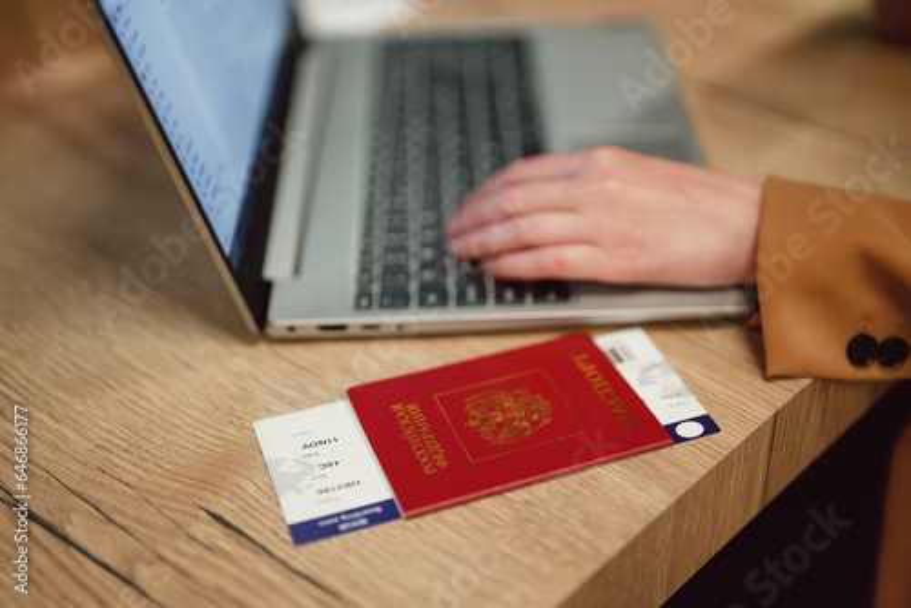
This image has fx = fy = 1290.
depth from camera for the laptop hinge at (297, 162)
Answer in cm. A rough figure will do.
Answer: The camera is 73 centimetres from the laptop hinge at (297, 162).
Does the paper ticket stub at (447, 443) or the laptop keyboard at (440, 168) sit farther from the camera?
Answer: the laptop keyboard
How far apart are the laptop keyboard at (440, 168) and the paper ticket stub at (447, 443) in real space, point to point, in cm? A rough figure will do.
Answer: ~21 centimetres
